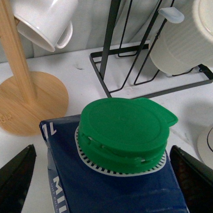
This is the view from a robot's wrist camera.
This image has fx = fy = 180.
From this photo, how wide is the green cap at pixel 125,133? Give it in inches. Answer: Roughly 1.2 inches.
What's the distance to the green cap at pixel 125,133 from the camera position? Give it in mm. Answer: Roughly 60 millimeters.
